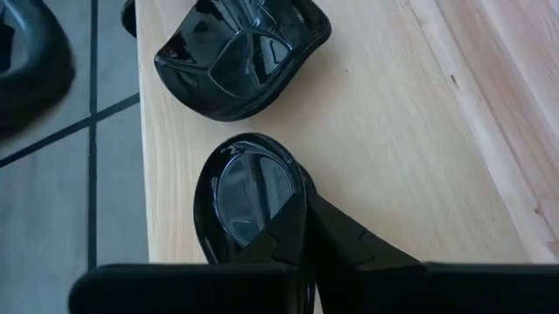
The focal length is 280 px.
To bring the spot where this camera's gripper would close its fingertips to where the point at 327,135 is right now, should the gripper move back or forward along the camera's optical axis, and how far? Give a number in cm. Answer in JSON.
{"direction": "forward", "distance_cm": 4.5}

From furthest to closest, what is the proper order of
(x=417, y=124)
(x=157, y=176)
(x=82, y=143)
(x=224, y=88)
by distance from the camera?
(x=82, y=143), (x=157, y=176), (x=224, y=88), (x=417, y=124)

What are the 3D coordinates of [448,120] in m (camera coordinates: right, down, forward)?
(0.078, -0.018, 0.131)

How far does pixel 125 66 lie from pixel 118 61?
0.100 m

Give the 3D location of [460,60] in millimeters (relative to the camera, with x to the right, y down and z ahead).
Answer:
(176, -98, 275)

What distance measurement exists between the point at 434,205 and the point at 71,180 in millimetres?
2303

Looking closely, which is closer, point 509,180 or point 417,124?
point 417,124

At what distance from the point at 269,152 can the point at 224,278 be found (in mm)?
89

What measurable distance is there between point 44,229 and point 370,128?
2425 millimetres

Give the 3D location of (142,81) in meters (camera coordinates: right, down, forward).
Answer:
(-0.112, -0.063, 0.227)

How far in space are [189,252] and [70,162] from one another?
7.389 ft

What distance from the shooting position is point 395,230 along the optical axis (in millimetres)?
130

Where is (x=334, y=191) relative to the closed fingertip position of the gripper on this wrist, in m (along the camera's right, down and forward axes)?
(0.017, -0.003, 0.036)

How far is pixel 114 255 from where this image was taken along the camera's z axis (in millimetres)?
1578

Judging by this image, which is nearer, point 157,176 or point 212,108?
point 212,108

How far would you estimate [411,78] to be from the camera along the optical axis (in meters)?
0.143

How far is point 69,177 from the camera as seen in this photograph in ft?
6.237

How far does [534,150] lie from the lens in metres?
0.236

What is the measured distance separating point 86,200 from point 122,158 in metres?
0.377

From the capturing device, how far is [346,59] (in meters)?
0.160

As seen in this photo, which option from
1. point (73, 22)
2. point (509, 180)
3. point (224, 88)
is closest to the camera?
point (224, 88)

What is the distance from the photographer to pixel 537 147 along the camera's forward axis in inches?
9.29

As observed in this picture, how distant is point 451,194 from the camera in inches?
4.89

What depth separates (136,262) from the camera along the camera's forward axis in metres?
1.505

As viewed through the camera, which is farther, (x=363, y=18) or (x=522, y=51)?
(x=522, y=51)

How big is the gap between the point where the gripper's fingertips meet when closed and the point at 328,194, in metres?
0.039

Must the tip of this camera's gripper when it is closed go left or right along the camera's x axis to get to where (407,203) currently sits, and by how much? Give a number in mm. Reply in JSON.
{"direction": "right", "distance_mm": 48}
